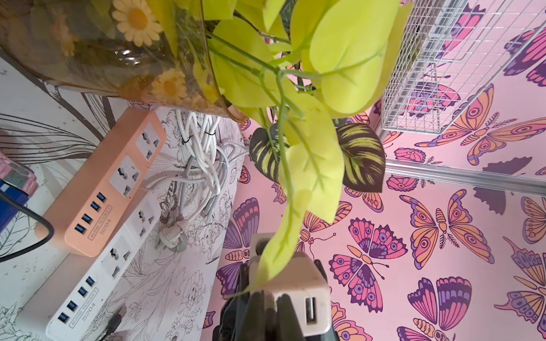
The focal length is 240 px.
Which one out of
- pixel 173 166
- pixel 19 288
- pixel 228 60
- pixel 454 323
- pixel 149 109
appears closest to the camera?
pixel 228 60

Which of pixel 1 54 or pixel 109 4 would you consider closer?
pixel 109 4

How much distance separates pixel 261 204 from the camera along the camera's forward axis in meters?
0.803

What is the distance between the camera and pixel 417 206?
0.753 metres

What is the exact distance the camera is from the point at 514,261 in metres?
0.671

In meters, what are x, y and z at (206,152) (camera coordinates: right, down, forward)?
(-0.134, -0.034, 0.484)

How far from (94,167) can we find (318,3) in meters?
0.247

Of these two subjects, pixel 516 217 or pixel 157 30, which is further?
pixel 516 217

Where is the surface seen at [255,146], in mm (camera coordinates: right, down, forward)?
(-18, -23, 246)

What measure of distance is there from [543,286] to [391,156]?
484 millimetres

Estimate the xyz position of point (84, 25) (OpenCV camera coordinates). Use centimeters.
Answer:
(-11.4, -8.3, 14.7)

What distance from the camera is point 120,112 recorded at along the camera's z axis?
28.2 centimetres

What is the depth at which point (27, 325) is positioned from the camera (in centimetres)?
20.1

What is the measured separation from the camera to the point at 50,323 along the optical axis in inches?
7.89

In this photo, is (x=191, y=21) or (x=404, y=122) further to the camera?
(x=404, y=122)

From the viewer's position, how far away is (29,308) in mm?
206

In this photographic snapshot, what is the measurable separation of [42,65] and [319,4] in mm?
206

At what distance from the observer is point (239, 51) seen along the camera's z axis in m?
0.139

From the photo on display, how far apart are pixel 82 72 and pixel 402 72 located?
1.625 feet

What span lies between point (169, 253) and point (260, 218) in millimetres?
384

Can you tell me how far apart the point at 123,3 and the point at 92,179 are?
0.164 meters

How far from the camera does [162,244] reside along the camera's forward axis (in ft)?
1.312

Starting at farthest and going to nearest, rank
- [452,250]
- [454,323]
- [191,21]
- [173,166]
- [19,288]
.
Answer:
[452,250] > [454,323] > [173,166] > [19,288] > [191,21]
